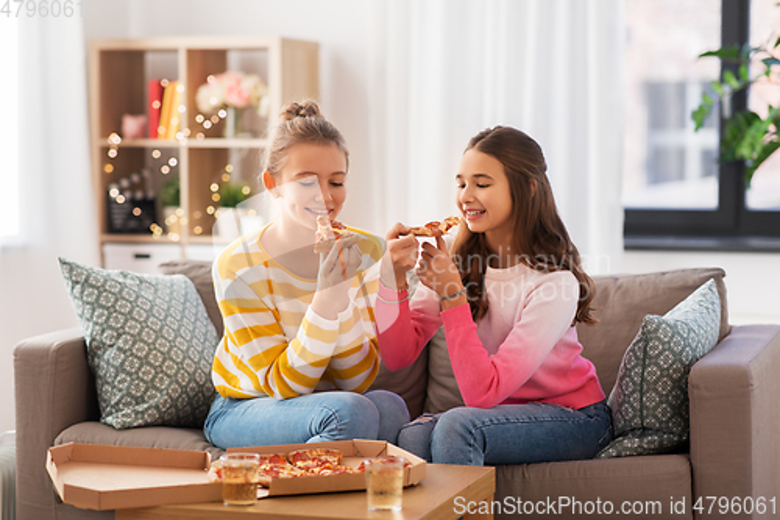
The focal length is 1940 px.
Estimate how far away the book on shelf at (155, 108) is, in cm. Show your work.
Edges: (155, 79), (155, 138)
True size ≈ 15.6 cm
Size in pixels = 138 − 79 = 59 px
Distance from the camera = focal length × true size ÷ size in pixels = 1940 × 15.6 ÷ 59 = 512.9 cm
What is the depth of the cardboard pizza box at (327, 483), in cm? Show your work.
Edges: (228, 450), (424, 476)
True size ≈ 33.1 cm
Size in pixels = √((424 − 228)² + (476 − 450)²) = 198 px
Distance from the camera = focal length × true size ÷ size in pixels = 1940 × 33.1 ÷ 198 = 324.3 cm
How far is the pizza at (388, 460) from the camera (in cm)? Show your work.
Edges: (356, 468), (411, 463)
True size ≈ 9.3 cm
Size in pixels = √((411 − 356)² + (468 − 463)²) = 55 px
Distance from the camera = focal length × true size ÷ size in pixels = 1940 × 9.3 ÷ 55 = 328.0 cm
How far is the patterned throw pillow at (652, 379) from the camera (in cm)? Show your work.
Edges: (711, 279), (658, 453)
True size ≈ 34.5 cm
Size in pixels = √((711 − 658)² + (453 − 279)²) = 182 px
Distance from the camera = focal length × true size ÷ size in pixels = 1940 × 34.5 ÷ 182 = 367.7 cm
